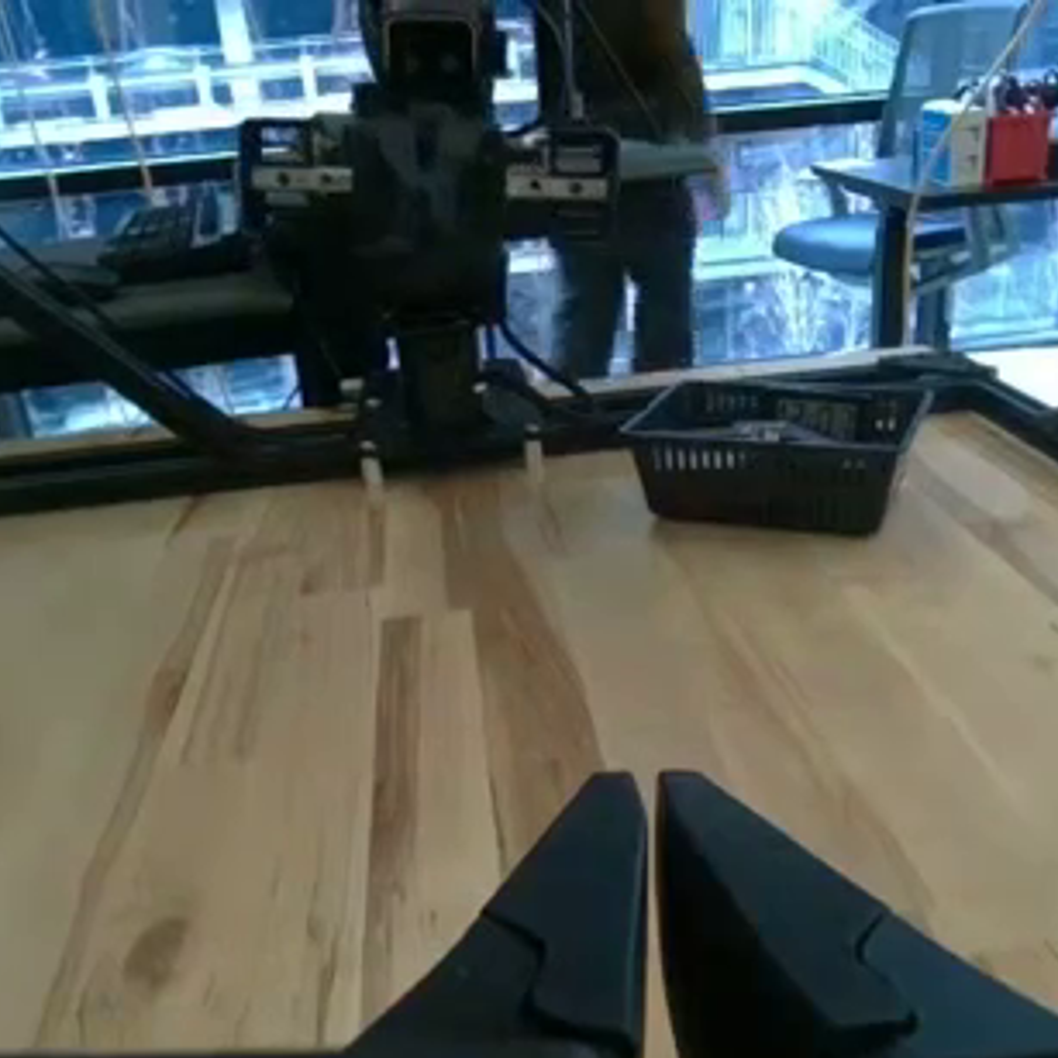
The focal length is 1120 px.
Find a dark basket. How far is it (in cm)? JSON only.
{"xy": [732, 480], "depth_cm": 61.0}
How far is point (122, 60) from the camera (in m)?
3.124
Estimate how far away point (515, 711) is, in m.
0.464
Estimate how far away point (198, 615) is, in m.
0.568
